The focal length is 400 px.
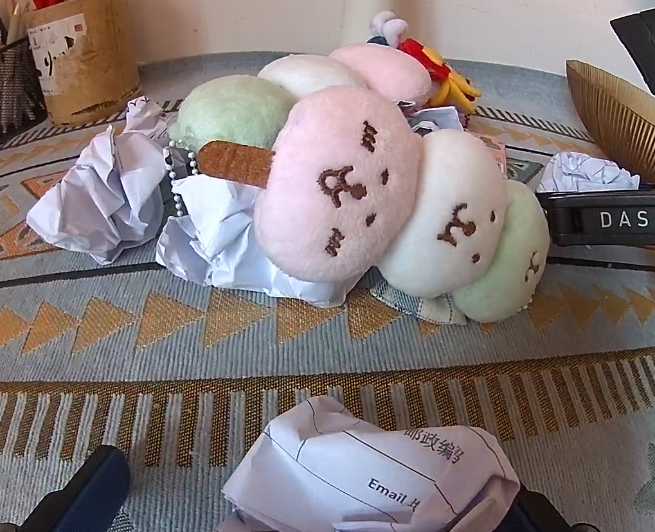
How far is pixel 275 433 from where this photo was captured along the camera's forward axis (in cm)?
8.6

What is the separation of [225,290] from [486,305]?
0.328 ft

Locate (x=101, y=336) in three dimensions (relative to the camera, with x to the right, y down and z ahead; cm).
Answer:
(-8.7, 2.5, 13.4)

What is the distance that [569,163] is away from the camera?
187mm

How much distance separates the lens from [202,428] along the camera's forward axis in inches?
4.44

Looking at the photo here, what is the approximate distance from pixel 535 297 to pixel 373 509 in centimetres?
13.5

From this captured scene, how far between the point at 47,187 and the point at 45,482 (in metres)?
0.20

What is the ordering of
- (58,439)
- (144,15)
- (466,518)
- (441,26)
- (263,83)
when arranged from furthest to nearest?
1. (441,26)
2. (144,15)
3. (263,83)
4. (58,439)
5. (466,518)

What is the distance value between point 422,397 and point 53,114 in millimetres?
368

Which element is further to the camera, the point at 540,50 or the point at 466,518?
the point at 540,50

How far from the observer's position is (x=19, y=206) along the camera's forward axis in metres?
0.20

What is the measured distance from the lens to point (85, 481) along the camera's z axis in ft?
0.24

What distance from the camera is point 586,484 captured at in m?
0.10

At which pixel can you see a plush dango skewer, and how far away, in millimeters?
(392, 208), 108 millimeters

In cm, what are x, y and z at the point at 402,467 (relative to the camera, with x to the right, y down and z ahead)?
(1.6, 4.1, 7.4)

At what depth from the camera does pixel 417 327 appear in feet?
0.49

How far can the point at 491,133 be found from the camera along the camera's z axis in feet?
0.99
